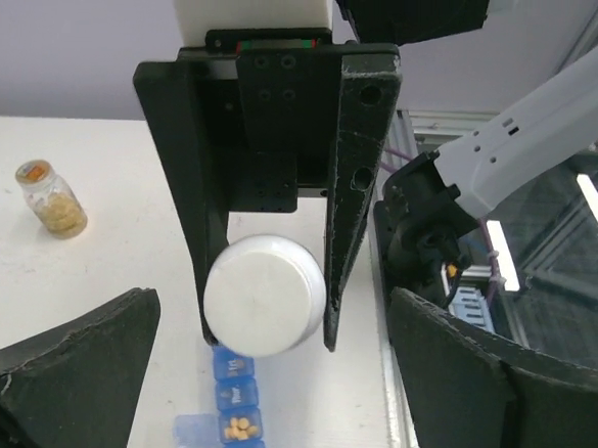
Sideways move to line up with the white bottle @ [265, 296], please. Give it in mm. left by 2 millimeters
